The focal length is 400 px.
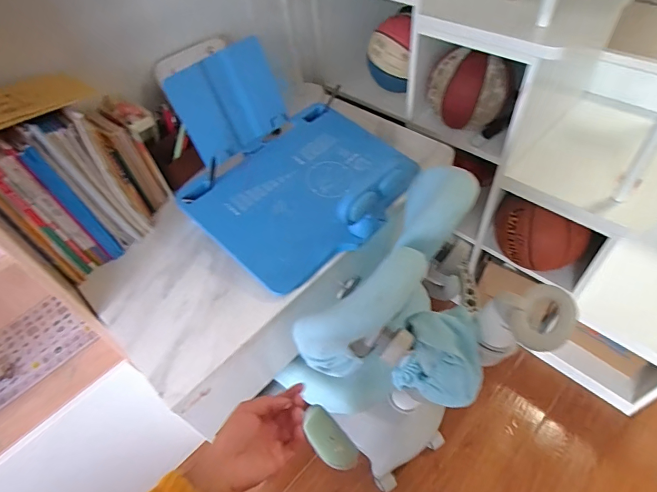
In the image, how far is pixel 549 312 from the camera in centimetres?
59.5

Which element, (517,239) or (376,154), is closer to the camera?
(376,154)

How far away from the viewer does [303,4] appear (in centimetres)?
106.2

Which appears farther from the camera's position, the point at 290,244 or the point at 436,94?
the point at 436,94

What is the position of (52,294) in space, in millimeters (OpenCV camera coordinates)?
(-704, 124, 1021)

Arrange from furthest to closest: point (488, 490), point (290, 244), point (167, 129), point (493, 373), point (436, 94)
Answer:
point (493, 373)
point (488, 490)
point (436, 94)
point (167, 129)
point (290, 244)

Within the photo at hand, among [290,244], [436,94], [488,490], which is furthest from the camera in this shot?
[488,490]

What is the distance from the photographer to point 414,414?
1153 mm

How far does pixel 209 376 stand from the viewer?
680 mm

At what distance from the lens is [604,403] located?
4.036 feet

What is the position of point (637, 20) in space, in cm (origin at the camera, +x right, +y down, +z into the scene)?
(166.5, -121.9, 216.0)

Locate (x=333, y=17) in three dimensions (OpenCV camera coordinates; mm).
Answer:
(14, -648, 1132)

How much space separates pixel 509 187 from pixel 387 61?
46.8 cm

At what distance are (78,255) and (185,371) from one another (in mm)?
362

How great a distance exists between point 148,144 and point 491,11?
0.911 m

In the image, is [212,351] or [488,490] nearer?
[212,351]

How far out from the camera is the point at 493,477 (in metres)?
1.163

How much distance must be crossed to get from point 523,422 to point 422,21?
1.181 meters

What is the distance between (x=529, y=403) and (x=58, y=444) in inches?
50.93

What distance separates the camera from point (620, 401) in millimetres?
1196

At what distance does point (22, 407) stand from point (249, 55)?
2.940 feet

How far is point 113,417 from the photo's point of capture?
0.908m

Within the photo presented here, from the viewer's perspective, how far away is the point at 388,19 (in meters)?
1.177
